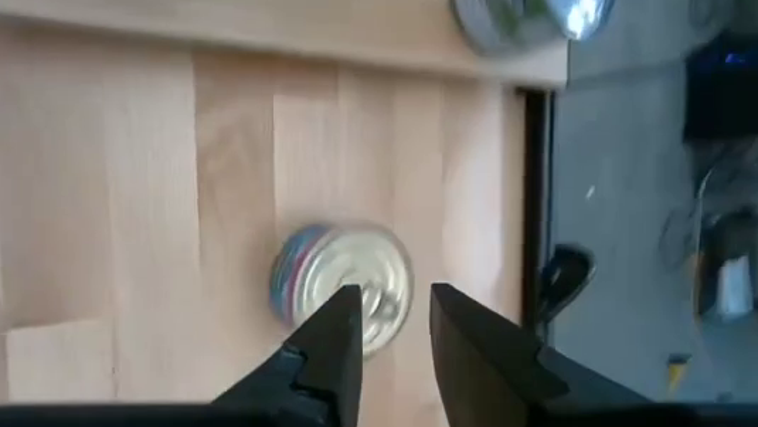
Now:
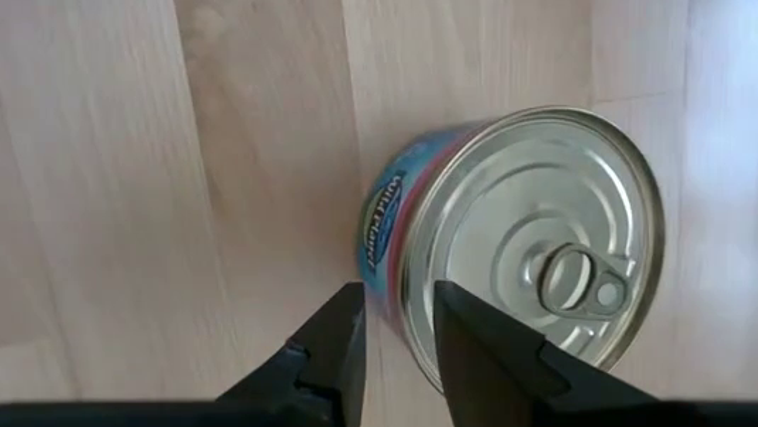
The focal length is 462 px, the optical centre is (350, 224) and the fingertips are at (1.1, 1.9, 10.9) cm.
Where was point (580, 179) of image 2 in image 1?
[372, 254]
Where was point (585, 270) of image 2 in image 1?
[377, 298]
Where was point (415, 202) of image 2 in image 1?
[299, 266]
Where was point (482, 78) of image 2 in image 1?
[337, 199]
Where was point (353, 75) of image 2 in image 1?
[276, 194]
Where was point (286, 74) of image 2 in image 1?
[244, 192]
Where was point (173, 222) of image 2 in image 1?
[179, 260]
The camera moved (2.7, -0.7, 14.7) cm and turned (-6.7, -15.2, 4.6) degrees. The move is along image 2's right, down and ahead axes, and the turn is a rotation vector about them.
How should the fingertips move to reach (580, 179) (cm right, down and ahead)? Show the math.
In image 1: (372, 254)
Lens distortion: small
Without the rotation = (372, 254) rotated by (6.7, 15.2, -4.6) degrees = (500, 193)
Parallax in x = 500 − 580 = -80 px
Pixels from centre = 500 − 350 = 150 px
Depth = (focal length × move right − pixels from centre × move ahead) / parallax = (462 × 2.7 − 150 × 14.7) / (-80) = (1247.4 − 2205) / (-80) = -957.6 / (-80) = 12.0 cm
Right of the camera = (x − centre x) × depth / focal length = (580 − 350) × 12.0 / 462 = 6.0 cm
Down from the camera = (y − centre y) × depth / focal length = (179 − 224) × 12.0 / 462 = -1.2 cm
From the fingertips = (right, down, depth) − fingertips = (6.0, -1.2, 12.0) − (1.1, 1.9, 10.9) = (4.9, -3.1, 1.1) cm
If I closed now, would that point be between the fingertips? no
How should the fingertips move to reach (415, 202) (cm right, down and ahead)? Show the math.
In image 1: (299, 266)
Lens distortion: small
Without the rotation = (299, 266) rotated by (6.7, 15.2, -4.6) degrees = (424, 211)
Parallax in x = 424 − 415 = 9 px, too small to triangulate
Depth ≈ 11.5 cm
Right of the camera = (x − centre x) × depth / focal length = (415 − 350) × 11.5 / 462 = 1.6 cm
Down from the camera = (y − centre y) × depth / focal length = (202 − 224) × 11.5 / 462 = -0.5 cm
From the fingertips = (right, down, depth) − fingertips = (1.6, -0.5, 11.5) − (1.1, 1.9, 10.9) = (0.5, -2.4, 0.6) cm
If I closed now, would that point be between the fingertips? no
